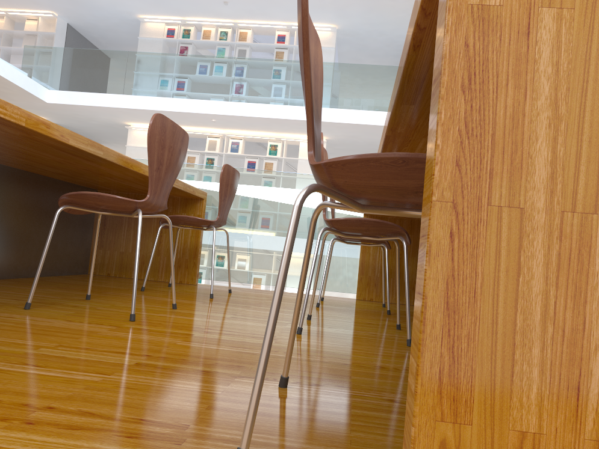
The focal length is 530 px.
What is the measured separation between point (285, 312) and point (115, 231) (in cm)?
164

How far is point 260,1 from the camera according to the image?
28.9 feet

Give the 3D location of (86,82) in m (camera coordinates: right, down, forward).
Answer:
(-3.52, -2.35, 8.82)

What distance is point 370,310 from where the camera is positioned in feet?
9.28

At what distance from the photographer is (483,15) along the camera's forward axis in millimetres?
378

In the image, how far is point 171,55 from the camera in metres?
8.70

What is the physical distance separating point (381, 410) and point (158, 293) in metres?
1.91

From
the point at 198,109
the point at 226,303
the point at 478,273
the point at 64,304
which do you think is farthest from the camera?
the point at 198,109

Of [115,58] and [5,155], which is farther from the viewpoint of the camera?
[115,58]

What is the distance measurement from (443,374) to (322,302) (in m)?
2.73

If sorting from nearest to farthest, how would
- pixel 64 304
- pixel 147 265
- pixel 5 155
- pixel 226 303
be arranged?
pixel 64 304 → pixel 5 155 → pixel 226 303 → pixel 147 265

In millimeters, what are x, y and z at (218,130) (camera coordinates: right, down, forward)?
(-1461, -1700, 9594)

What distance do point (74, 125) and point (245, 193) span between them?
8.13 metres

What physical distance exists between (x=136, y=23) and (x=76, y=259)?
8.15m

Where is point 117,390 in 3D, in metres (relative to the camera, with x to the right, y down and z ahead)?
(-0.31, 0.29, 0.92)

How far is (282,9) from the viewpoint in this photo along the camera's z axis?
9.01 meters

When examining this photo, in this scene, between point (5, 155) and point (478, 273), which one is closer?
point (478, 273)

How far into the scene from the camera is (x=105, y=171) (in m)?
2.43

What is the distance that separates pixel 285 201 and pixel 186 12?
7.19m

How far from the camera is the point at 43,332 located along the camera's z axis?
1.39 metres

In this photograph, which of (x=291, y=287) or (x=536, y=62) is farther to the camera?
(x=291, y=287)

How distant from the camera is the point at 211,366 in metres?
1.18

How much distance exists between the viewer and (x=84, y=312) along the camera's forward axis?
5.87 ft
